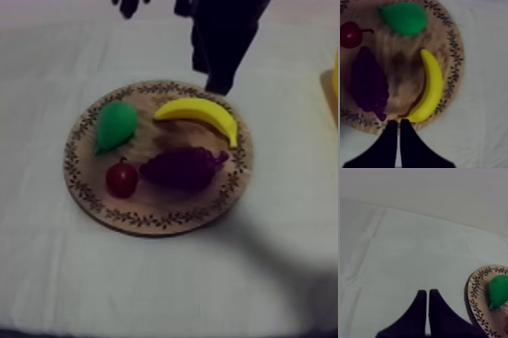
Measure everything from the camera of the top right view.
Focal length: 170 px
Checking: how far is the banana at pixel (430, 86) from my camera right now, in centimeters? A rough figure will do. 32 centimeters
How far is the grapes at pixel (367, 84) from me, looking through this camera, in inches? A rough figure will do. 10 inches
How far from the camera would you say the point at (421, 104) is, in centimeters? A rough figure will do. 32 centimeters
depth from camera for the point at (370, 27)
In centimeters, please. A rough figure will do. 30 centimeters
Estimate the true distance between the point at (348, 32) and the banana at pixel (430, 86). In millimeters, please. 171 millimeters
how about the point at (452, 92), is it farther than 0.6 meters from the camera No
